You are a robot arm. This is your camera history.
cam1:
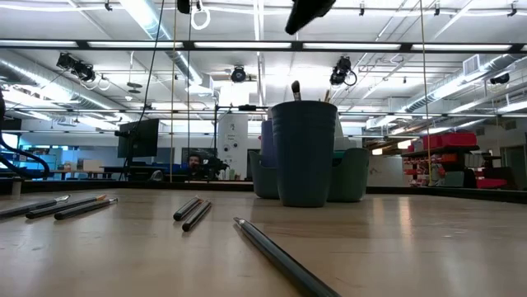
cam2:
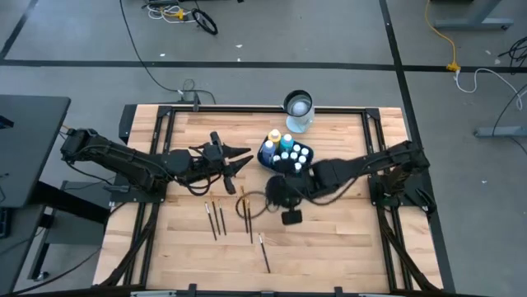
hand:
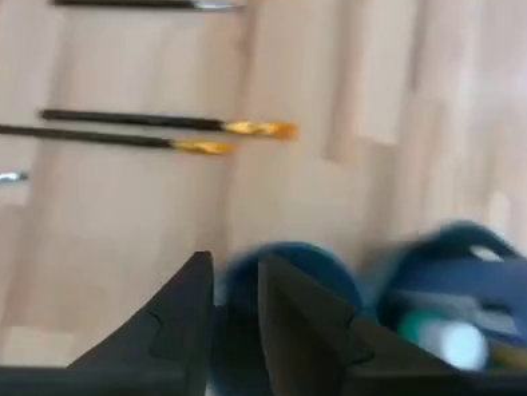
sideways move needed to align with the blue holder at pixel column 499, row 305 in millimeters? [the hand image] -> 148 right
